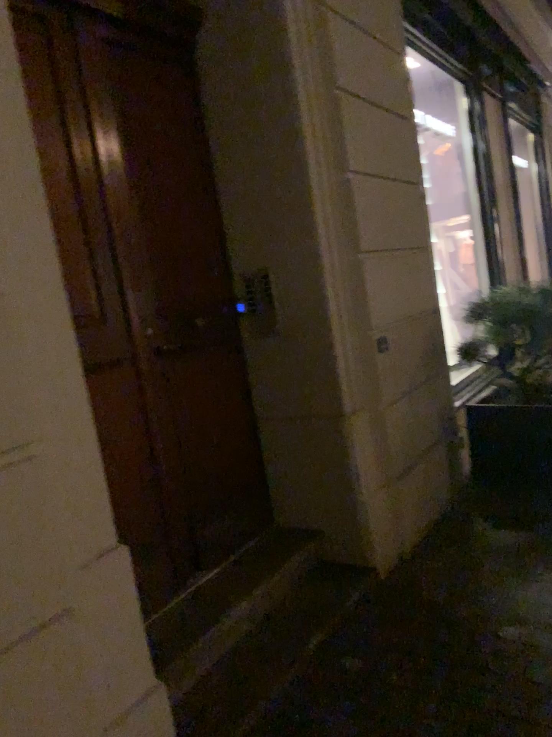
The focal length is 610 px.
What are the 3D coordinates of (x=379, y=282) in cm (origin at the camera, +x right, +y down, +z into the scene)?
(53, -39, 307)

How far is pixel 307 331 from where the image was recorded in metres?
2.89

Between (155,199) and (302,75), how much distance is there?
0.86 metres

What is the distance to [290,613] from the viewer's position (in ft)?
8.41

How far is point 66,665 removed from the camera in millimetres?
1388

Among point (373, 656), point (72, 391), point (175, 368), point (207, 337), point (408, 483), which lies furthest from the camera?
point (408, 483)

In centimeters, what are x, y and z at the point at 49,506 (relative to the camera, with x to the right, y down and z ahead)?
(-51, 33, 139)

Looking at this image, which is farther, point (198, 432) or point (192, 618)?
point (198, 432)

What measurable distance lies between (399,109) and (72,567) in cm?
294

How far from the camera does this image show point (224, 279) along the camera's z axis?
3.00 metres

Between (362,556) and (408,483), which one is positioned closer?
(362,556)

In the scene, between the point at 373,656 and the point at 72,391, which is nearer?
the point at 72,391

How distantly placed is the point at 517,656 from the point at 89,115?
2.52 m

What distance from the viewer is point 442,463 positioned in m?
3.59

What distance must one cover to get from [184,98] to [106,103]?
0.53 meters

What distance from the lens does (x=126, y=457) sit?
7.77 feet

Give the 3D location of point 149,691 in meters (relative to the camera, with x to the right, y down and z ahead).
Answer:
(-0.34, 0.90, 1.67)

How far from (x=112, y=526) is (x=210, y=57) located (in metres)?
2.19

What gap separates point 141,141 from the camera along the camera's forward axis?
2.58m

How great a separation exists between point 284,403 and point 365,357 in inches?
18.0

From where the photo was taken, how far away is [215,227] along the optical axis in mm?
2973

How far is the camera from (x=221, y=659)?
2.28 m

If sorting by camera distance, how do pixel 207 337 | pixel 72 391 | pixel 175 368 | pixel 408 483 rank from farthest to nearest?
pixel 408 483 → pixel 207 337 → pixel 175 368 → pixel 72 391
